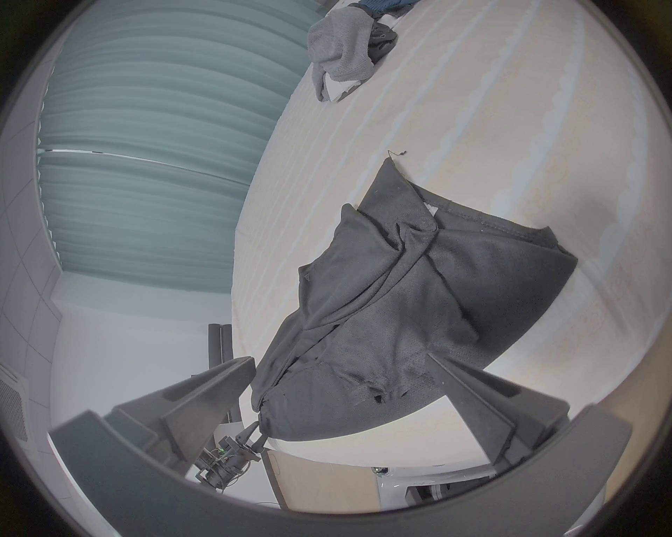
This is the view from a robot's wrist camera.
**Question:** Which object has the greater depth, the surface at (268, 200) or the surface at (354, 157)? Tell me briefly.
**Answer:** The surface at (268, 200) is the more distant one.

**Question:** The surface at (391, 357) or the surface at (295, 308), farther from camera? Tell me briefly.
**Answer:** The surface at (295, 308) sits farther back.

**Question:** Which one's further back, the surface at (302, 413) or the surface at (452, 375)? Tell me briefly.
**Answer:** The surface at (302, 413).

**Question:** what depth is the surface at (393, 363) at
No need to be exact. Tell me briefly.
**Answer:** Looks like 14 centimetres.

